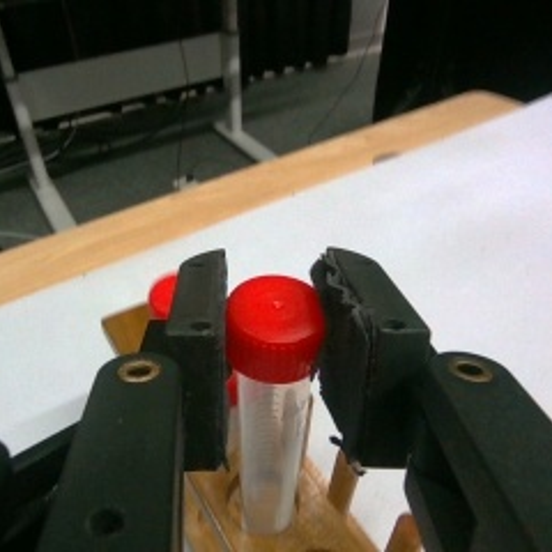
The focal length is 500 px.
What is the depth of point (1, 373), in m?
0.310
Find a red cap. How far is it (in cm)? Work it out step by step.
Location: (277, 327)
Endpoints: (274, 277), (274, 382)
Size in pixels = 382 - 277 = 105 px
Physical size ≈ 2.0 cm
Distance from the camera = focal length · physical size / size in pixels = 500 · 2.0 / 105 = 9.5 cm
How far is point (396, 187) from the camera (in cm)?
46.1
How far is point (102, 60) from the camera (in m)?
1.610
